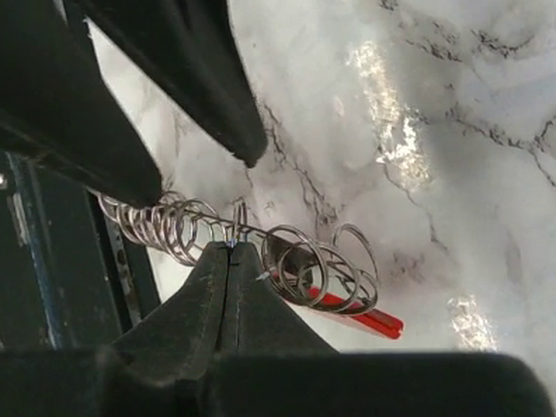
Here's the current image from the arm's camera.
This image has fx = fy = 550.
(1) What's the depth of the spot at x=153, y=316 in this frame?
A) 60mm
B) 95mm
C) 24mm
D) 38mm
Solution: B
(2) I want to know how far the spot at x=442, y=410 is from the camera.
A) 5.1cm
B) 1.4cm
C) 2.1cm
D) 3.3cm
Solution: D
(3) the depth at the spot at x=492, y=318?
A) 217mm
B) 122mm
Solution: A
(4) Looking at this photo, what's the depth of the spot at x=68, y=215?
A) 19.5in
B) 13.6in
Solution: B
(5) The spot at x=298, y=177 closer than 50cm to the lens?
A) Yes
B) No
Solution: A
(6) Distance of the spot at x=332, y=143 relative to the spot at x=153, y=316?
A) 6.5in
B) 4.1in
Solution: A
